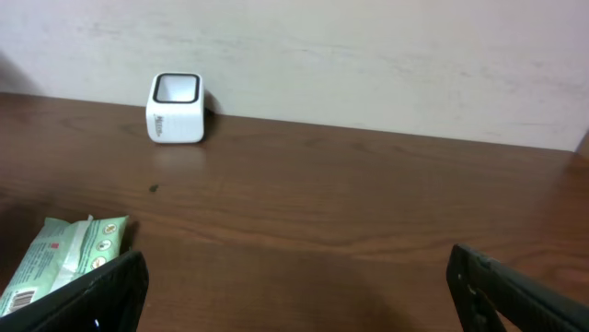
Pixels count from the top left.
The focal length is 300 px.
> If a hook dragged the barcode at (23, 298) horizontally until it reached the nearer side edge of the picture, would it move right or left?
left
> Pushing the pale green packet at (75, 247) from its right side in the image, would it travel toward the middle or the edge of the photo?
the edge
> Would nudging the barcode at (23, 298) a little to the left in the camera's view make the gap between the barcode at (23, 298) and the gripper larger or smaller?
larger
> Taking image rows numbered from the bottom, is the row of the pale green packet at (75, 247) minus the row of the barcode at (23, 298) negative or positive?
positive
> Rotate this image 180 degrees: would the pale green packet at (75, 247) then appear lower than the barcode at (23, 298)?
yes
